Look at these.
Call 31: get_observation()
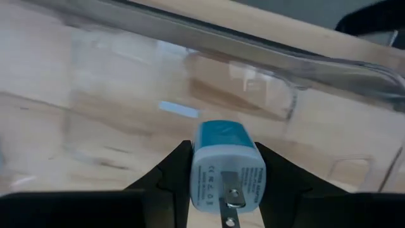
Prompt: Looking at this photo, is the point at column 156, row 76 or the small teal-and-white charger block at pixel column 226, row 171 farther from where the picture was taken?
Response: The point at column 156, row 76.

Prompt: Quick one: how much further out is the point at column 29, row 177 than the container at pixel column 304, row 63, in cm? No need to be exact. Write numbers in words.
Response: Five centimetres.

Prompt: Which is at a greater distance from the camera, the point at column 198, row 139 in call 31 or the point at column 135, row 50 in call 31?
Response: The point at column 135, row 50 in call 31.

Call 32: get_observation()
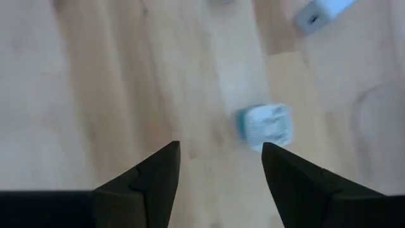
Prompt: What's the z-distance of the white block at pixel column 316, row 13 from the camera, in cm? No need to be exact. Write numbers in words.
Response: Seventeen centimetres.

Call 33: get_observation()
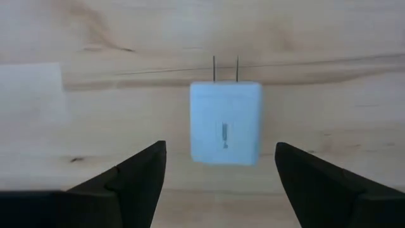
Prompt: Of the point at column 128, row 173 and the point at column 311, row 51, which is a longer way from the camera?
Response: The point at column 311, row 51.

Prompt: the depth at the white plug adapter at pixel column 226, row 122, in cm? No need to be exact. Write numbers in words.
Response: Eleven centimetres.

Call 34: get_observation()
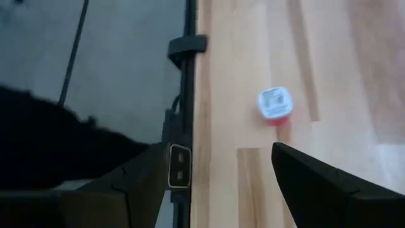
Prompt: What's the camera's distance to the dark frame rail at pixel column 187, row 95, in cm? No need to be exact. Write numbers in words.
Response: Twenty-nine centimetres.

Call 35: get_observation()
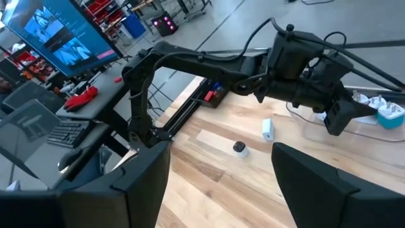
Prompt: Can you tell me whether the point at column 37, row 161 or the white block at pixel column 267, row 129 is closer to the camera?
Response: The white block at pixel column 267, row 129.

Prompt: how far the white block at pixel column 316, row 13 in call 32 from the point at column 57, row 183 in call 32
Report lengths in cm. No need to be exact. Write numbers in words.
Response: Twenty-seven centimetres.

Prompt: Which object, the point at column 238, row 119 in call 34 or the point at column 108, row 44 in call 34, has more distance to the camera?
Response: The point at column 108, row 44 in call 34.

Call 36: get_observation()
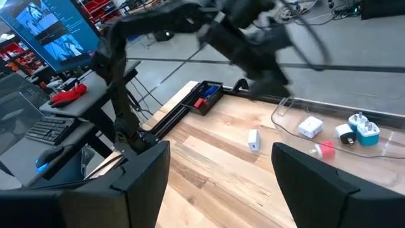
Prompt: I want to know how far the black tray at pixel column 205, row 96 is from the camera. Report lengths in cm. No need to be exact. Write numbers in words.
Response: Eighty-two centimetres.

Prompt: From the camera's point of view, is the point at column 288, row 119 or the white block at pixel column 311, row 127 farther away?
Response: The point at column 288, row 119.

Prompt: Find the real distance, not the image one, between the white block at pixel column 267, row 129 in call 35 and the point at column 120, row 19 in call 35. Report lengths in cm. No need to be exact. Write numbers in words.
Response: Six hundred seven centimetres.

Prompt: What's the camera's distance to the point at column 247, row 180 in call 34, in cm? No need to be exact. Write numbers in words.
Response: Twenty-two centimetres.

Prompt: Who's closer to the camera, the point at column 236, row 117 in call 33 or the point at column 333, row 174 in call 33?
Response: The point at column 333, row 174 in call 33.

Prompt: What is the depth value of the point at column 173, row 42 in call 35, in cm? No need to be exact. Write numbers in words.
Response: Four hundred sixty-six centimetres.

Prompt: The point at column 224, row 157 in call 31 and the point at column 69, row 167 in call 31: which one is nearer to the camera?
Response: The point at column 224, row 157 in call 31.

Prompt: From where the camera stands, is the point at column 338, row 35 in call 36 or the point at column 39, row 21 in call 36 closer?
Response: The point at column 39, row 21 in call 36.

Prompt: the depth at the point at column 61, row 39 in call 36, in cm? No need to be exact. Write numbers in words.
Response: One hundred one centimetres.

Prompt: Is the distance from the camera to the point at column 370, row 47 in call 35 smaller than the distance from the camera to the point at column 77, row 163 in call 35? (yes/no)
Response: No.

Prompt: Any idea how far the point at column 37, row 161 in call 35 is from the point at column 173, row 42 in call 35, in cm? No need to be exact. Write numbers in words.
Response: Three hundred ninety-nine centimetres.

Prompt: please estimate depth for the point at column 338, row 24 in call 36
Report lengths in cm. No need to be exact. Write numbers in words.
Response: Two hundred fifty-one centimetres.

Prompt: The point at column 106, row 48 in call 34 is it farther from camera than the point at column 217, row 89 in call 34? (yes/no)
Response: Yes.

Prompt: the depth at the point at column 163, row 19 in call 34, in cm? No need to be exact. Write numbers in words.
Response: One hundred forty-nine centimetres.

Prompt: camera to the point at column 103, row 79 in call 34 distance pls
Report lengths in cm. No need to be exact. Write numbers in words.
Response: One hundred fifty-two centimetres.

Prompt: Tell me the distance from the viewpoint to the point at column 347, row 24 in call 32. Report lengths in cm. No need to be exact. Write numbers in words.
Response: Nineteen centimetres.

